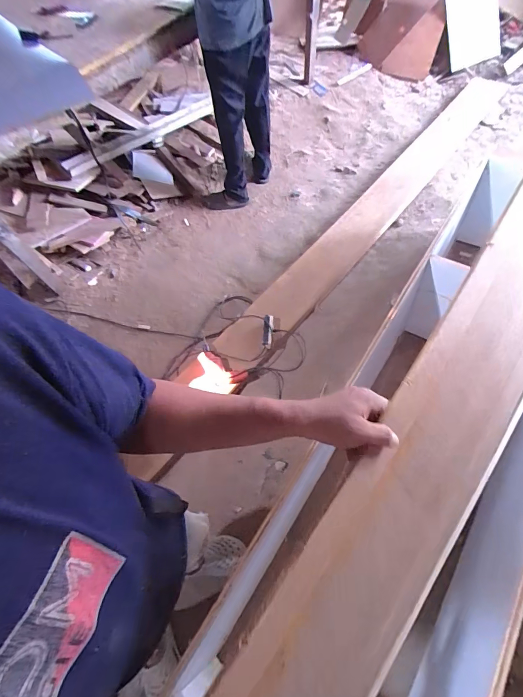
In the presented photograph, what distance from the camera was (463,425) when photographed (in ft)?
2.10

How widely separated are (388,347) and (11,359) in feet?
5.74

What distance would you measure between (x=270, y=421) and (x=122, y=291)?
77.20 inches

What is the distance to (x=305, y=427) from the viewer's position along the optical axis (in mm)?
442

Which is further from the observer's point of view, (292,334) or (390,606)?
(292,334)

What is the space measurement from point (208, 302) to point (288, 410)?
5.440 feet

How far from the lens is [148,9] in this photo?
78.07 inches

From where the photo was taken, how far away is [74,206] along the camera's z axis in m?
2.33

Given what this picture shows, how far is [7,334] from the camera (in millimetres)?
242

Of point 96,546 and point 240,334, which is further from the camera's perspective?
point 240,334

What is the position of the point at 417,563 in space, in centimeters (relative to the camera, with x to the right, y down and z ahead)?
(29.6, 40.7, 65.4)

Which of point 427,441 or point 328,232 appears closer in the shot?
point 427,441

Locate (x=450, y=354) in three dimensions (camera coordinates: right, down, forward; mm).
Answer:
(306, 11, 563)

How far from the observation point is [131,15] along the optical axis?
2.06m

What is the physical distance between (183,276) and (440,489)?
1907mm

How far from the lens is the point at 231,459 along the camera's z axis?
5.027 ft

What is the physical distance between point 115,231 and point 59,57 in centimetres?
80.9

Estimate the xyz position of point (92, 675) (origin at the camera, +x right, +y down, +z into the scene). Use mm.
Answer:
(-155, 303, 334)

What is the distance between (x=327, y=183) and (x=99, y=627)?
2668 mm

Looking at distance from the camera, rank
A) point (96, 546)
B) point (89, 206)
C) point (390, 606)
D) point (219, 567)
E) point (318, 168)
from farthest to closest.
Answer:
point (318, 168) > point (89, 206) > point (219, 567) > point (390, 606) > point (96, 546)

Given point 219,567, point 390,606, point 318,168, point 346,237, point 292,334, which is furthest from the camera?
point 318,168

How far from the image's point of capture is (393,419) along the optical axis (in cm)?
47.6

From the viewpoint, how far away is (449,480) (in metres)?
0.65
